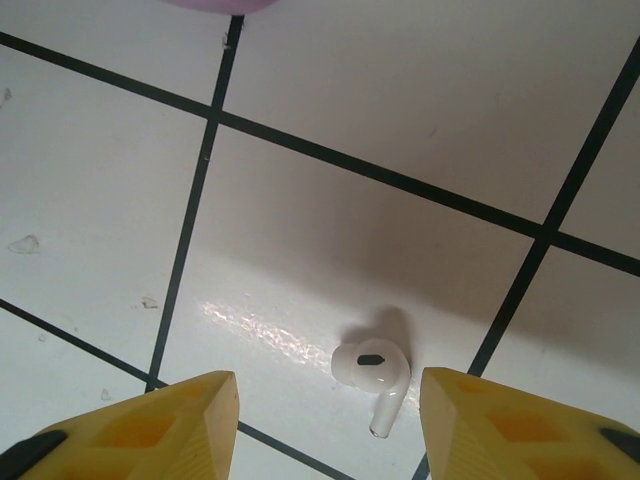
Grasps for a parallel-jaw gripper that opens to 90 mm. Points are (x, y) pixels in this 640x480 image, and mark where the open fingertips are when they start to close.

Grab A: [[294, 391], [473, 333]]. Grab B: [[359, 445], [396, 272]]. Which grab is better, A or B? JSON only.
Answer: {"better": "B", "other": "slips"}

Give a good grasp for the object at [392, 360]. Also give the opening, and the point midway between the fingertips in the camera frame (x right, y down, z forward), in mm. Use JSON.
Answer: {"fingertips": [[368, 406], [380, 320]], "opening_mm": 29, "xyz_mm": [16, 36, 119]}

